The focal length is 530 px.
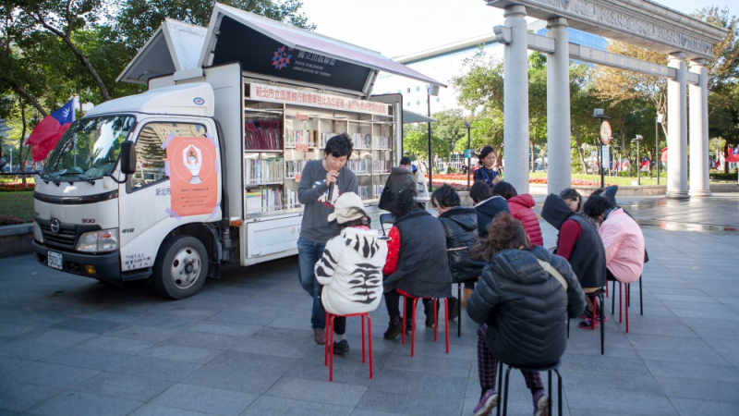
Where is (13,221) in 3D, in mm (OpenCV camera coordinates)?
(-6782, 255, 10164)

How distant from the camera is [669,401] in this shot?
12.1 feet

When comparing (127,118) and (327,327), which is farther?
(127,118)

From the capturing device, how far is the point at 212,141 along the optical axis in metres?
6.85

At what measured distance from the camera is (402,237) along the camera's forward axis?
4.52 metres

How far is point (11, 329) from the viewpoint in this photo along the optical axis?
540 centimetres

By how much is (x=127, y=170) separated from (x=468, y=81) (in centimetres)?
2686

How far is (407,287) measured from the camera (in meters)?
4.54

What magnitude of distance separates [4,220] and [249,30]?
252 inches

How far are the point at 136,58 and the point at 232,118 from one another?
2.29m

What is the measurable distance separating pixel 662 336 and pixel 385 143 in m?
6.42

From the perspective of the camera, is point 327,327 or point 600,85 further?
point 600,85

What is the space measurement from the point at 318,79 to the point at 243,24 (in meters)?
2.03

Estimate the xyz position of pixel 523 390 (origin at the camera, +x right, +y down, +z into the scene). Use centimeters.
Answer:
(112, 133, 388)

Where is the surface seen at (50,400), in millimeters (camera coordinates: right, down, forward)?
(-2253, 1360, 3768)

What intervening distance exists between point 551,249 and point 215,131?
437 cm

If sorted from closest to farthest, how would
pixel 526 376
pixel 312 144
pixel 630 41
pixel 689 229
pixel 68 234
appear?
1. pixel 526 376
2. pixel 68 234
3. pixel 312 144
4. pixel 689 229
5. pixel 630 41

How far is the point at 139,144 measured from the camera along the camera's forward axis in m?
6.10

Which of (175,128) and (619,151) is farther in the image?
(619,151)

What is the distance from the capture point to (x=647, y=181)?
35.0 m

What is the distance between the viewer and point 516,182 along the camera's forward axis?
43.2ft

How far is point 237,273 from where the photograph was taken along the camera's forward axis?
838cm

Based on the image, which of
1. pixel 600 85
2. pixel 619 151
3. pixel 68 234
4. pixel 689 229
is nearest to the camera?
pixel 68 234
